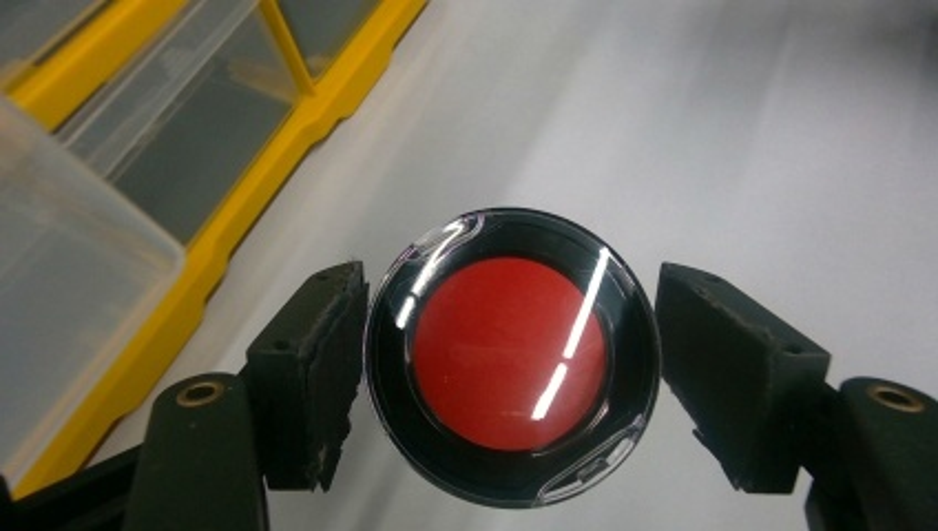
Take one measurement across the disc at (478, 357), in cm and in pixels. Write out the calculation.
Physical span ≈ 5.1 cm
Endpoints: (366, 357), (658, 357)
Span in pixels = 658 − 366 = 292 px
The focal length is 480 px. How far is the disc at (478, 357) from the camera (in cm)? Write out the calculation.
Distance = focal length × physical span / span in pixels = 480 × 5.1 / 292 = 8.4 cm
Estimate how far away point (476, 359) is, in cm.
8.3
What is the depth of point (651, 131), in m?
0.277
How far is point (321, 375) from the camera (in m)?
0.072
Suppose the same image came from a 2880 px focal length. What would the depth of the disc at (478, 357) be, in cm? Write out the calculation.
Distance = focal length × physical span / span in pixels = 2880 × 5.1 / 292 = 50.3 cm
